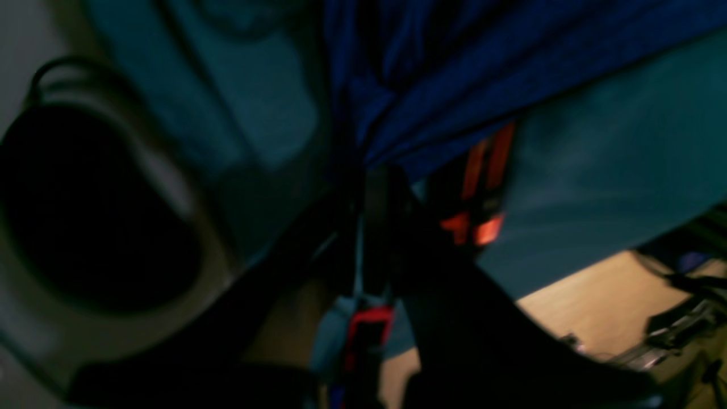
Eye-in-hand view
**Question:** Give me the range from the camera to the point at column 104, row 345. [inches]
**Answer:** roughly 7.3 in

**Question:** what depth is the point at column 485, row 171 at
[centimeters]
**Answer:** roughly 16.4 cm

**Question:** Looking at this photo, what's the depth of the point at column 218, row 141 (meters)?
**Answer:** roughly 0.145 m

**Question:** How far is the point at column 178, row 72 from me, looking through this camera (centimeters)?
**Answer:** roughly 13.0 cm

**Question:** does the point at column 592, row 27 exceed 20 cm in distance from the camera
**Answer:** nope

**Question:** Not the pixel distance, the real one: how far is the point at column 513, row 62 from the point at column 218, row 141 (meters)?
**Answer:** roughly 0.142 m

